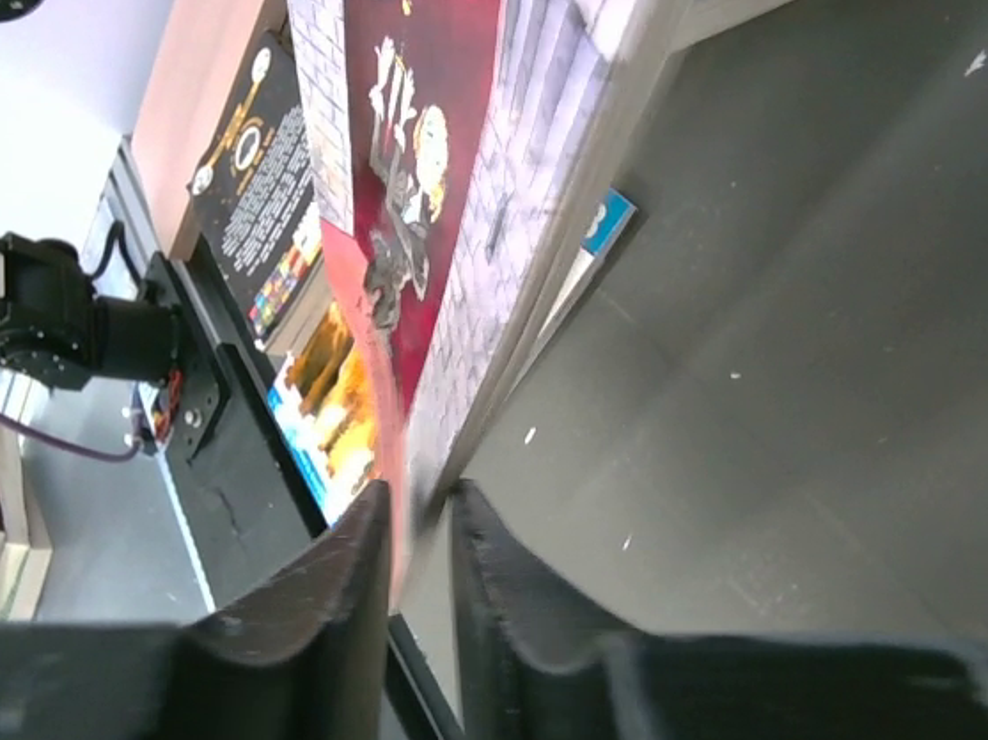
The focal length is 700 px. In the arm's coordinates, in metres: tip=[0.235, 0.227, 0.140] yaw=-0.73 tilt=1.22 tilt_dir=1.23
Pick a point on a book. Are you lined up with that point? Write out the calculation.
Book: pixel (467, 96)
Spot straight below the gripper: (695, 507)
Offset right in the image ≈ 0.041 m (measured parallel to the ground, though from here the point appears left of the landing spot)
Offset up in the image ≈ 0.061 m
Image right, in the arm's axes = (cos(yaw), sin(yaw)) = (cos(-0.73), sin(-0.73)) = (0.745, -0.667)
Image up, in the arm's axes = (-sin(yaw), cos(yaw)) = (0.667, 0.745)
Move = offset right · image right + offset up · image up = 0.041 · (0.745, -0.667) + 0.061 · (0.667, 0.745) = (0.071, 0.018) m
Target = tip + move = (0.235, 0.227) + (0.071, 0.018) = (0.306, 0.245) m
Length of the move = √(0.071² + 0.018²) = 0.073 m
Lined up (within 0.02 m)? 0.073 ≥ 0.02, so no
